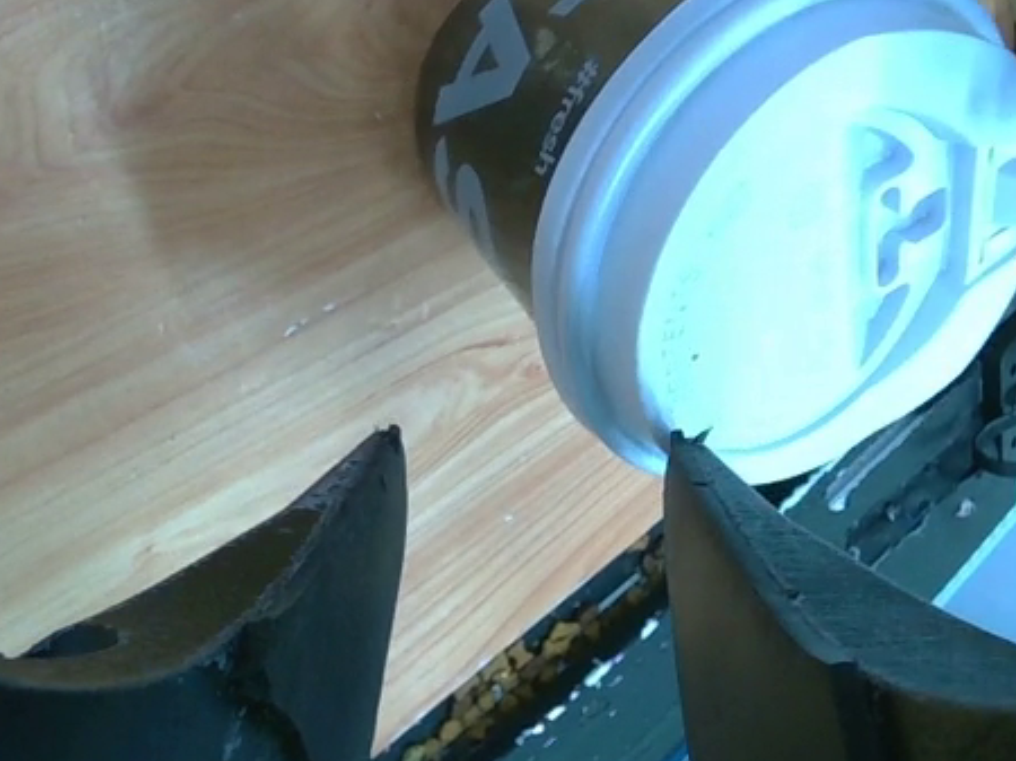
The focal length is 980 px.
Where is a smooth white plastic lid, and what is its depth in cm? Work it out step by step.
Position in the image: (795, 215)
Endpoints: (591, 427), (985, 13)
Size in pixels = sqrt((985 - 591)^2 + (427 - 13)^2) = 572 px
True size ≈ 8.7 cm
Depth = focal length * true size / size in pixels = 980 * 8.7 / 572 = 14.9 cm
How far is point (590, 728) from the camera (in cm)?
31.1
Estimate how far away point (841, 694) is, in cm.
6.2
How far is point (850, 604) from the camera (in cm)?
8.5
